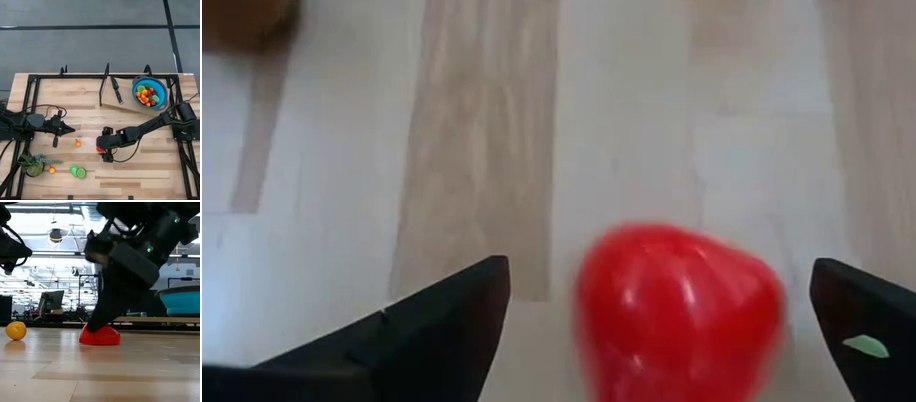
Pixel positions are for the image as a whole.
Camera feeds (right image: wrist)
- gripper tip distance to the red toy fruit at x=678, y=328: 1.3 centimetres
